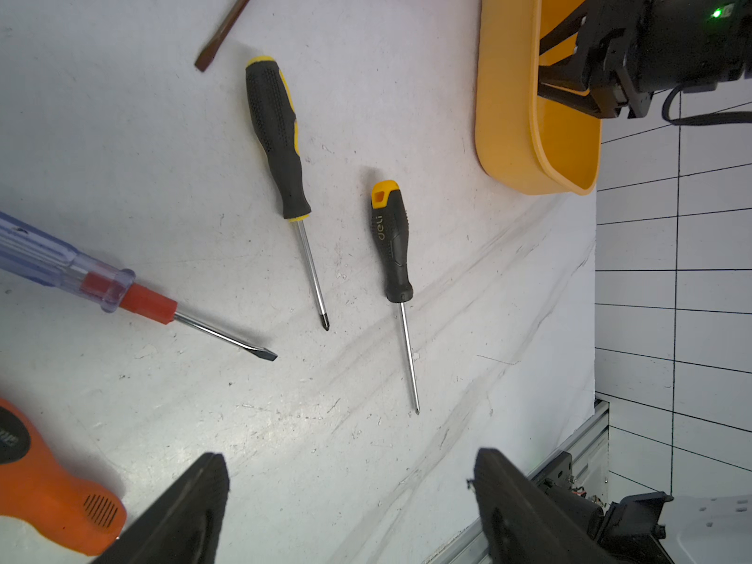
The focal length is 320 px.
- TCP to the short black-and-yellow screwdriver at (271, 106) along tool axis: 13.1 cm
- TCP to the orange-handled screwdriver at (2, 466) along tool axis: 1.1 cm
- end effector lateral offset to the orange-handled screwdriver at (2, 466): Left: 12.1 cm
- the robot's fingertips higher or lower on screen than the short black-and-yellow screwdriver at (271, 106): Lower
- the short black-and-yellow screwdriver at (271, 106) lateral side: Left
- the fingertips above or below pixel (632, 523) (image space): Above
